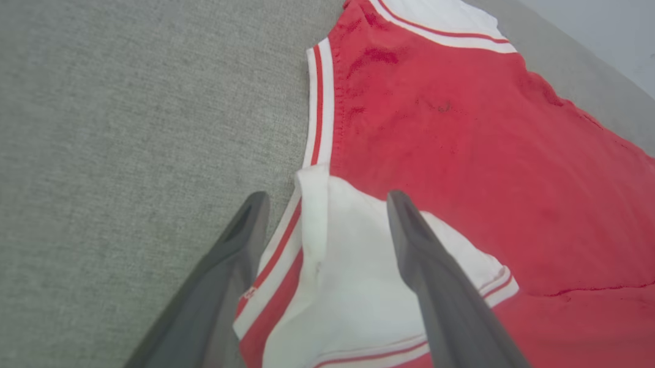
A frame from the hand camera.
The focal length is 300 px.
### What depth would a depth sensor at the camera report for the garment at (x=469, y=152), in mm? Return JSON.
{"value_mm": 217}

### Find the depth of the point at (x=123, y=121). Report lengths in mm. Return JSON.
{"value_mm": 142}

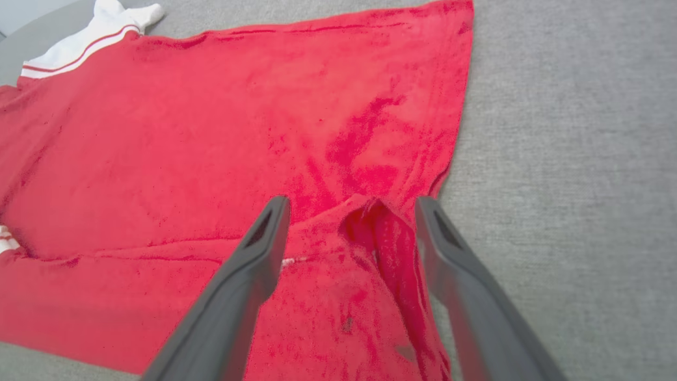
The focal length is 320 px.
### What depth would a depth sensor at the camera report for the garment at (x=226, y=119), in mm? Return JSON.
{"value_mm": 215}

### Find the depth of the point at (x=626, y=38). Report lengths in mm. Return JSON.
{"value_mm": 164}

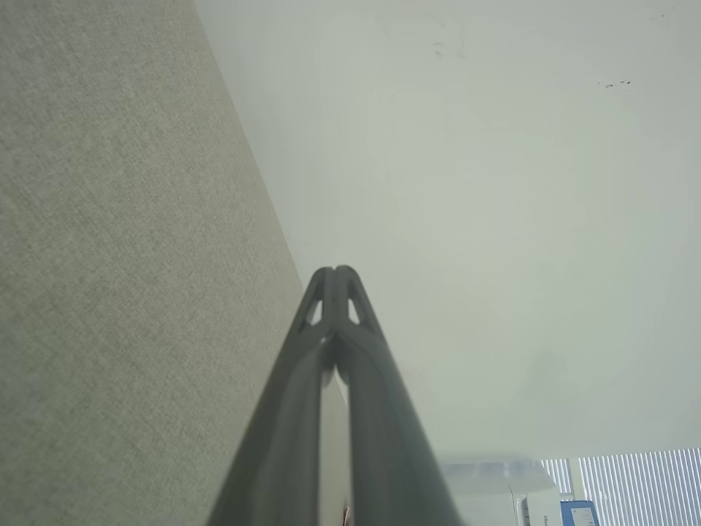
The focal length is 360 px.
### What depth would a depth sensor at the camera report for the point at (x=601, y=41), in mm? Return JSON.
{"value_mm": 487}

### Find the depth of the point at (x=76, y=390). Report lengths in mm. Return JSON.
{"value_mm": 155}

